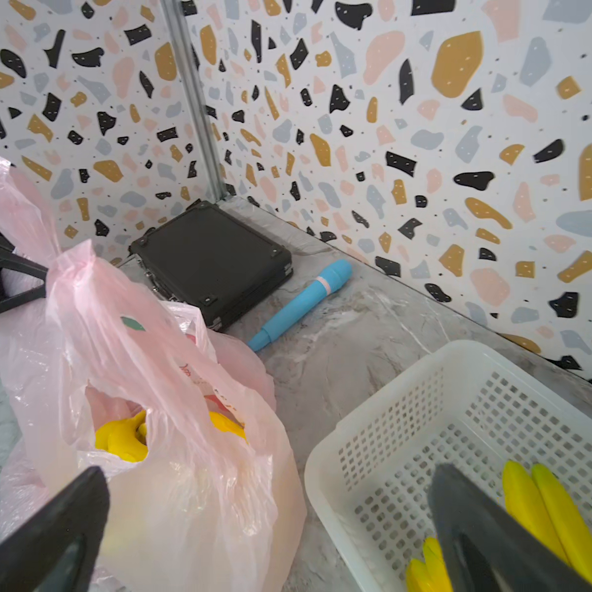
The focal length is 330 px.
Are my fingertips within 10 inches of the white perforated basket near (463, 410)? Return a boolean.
false
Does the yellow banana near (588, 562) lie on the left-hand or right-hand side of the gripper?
right
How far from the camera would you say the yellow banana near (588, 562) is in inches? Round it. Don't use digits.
twelve inches
